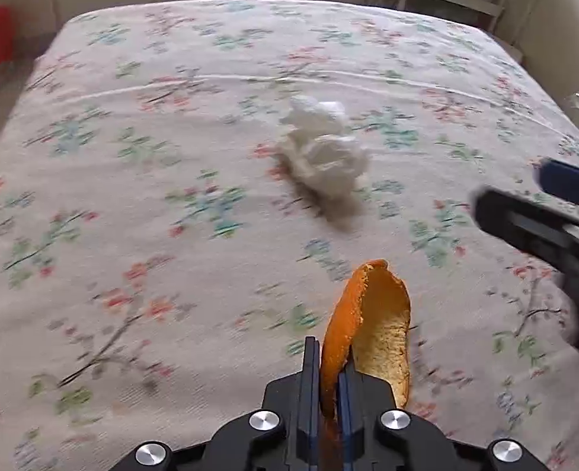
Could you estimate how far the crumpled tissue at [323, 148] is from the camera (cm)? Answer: Around 17.5 centimeters
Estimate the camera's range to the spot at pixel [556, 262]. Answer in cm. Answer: Around 9.5 centimeters
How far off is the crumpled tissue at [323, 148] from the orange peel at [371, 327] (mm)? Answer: Around 93 millimeters
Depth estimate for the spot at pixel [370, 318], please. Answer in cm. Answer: Around 12.0 centimeters
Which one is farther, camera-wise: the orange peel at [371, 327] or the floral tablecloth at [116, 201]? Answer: The floral tablecloth
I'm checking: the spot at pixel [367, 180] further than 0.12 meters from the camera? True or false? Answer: True
